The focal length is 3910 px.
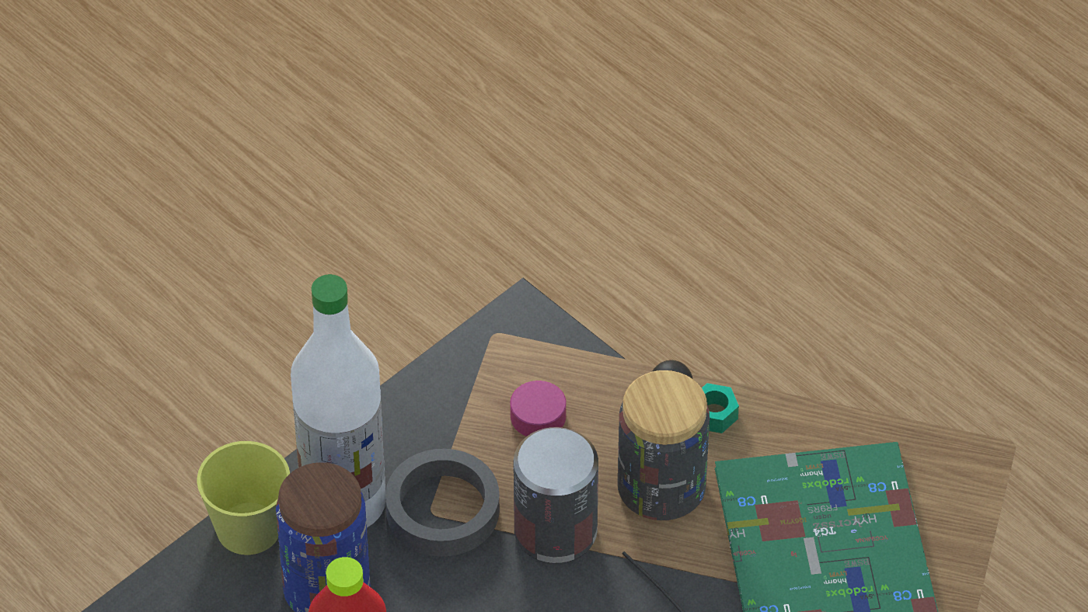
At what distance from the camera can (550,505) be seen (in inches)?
133.14

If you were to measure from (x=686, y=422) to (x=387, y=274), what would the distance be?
1386 millimetres

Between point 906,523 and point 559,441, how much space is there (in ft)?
1.066

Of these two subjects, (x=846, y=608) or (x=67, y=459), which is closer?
(x=846, y=608)

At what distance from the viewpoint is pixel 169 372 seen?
4.641 m

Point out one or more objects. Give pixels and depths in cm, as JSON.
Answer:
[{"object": "bottle", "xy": [340, 397], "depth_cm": 332.7}]

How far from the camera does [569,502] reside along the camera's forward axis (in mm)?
3382

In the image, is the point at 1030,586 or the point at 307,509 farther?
the point at 1030,586

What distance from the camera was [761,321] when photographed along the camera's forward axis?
468.9 centimetres

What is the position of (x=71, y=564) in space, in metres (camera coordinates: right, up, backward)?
(-0.541, -0.296, -4.467)

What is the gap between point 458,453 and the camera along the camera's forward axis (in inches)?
137.83

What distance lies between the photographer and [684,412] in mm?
3399

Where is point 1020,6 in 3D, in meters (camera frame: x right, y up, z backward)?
(0.612, 0.384, -5.013)

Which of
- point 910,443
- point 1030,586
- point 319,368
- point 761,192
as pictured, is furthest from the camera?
point 761,192

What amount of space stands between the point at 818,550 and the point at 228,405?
1317 millimetres

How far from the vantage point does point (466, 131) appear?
16.008 feet

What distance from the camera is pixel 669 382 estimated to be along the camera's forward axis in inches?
134.64

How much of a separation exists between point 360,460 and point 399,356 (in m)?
1.259
